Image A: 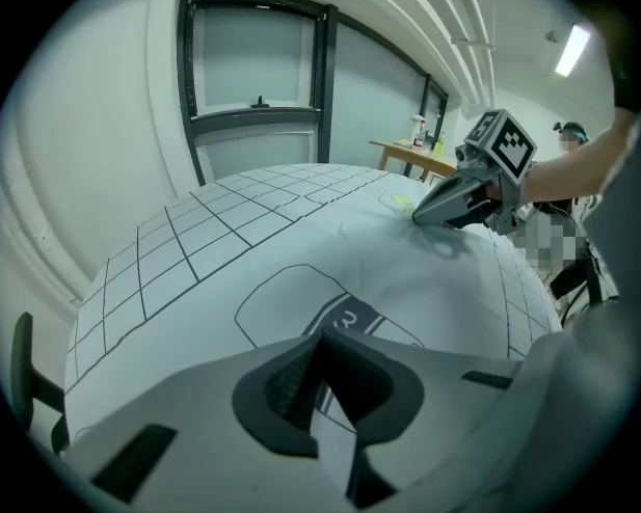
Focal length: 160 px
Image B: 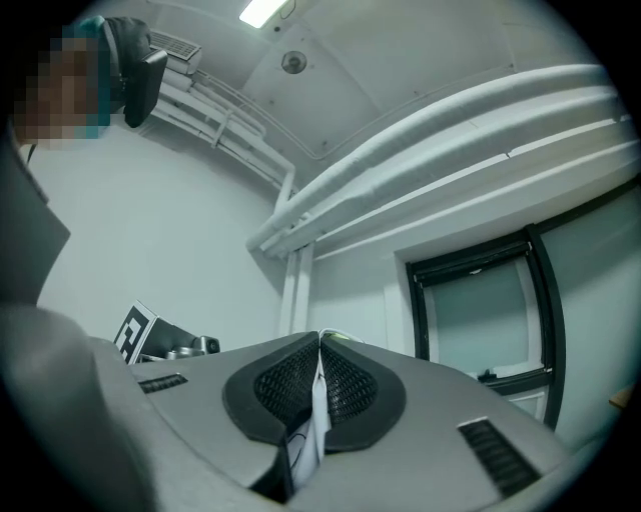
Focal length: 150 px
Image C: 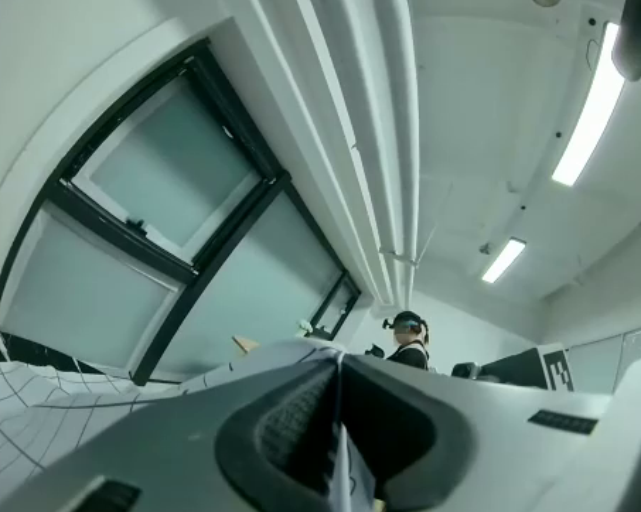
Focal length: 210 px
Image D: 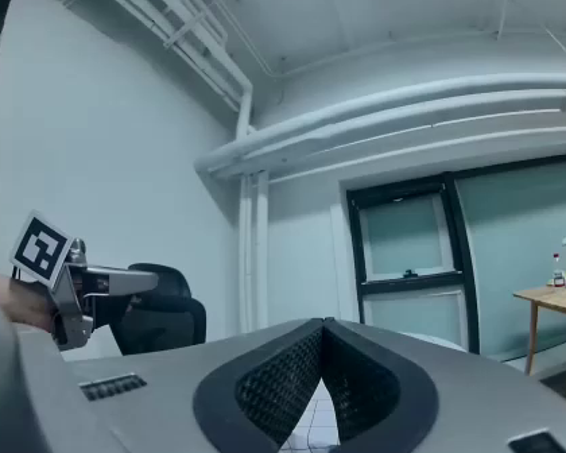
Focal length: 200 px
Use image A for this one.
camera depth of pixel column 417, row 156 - 78.7 centimeters.
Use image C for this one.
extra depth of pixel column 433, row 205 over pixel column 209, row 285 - 159.9 centimeters.
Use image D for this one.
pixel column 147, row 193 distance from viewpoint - 134.3 centimeters.
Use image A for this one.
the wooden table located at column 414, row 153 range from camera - 79.5 centimeters.
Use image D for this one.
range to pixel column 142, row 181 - 131.0 centimeters.
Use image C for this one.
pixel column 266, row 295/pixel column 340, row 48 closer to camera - Pixel column 340, row 48.
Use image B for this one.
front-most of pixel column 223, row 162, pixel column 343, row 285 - Pixel column 343, row 285.
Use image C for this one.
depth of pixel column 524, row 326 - 318.6 centimeters.
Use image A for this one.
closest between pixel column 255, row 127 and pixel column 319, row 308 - Pixel column 319, row 308.
